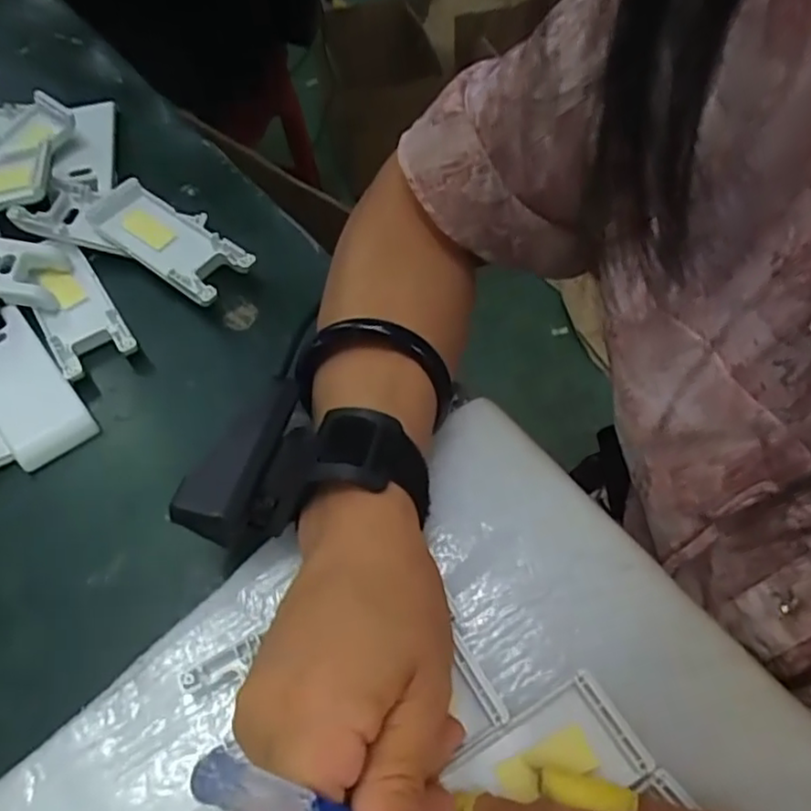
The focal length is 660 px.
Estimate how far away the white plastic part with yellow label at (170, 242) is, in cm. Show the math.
Edge pixels: (119, 183), (245, 272)
Real size ≈ 8.9 cm
Apparent size = √((245 − 119)² + (272 − 183)²) = 154 px
Distance = focal length × real size / apparent size = 660 × 8.9 / 154 = 38.1 cm
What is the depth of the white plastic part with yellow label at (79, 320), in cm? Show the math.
Edge pixels: (42, 242), (134, 352)
Real size ≈ 8.1 cm
Apparent size = √((134 − 42)² + (352 − 242)²) = 143 px
Distance = focal length × real size / apparent size = 660 × 8.1 / 143 = 37.4 cm
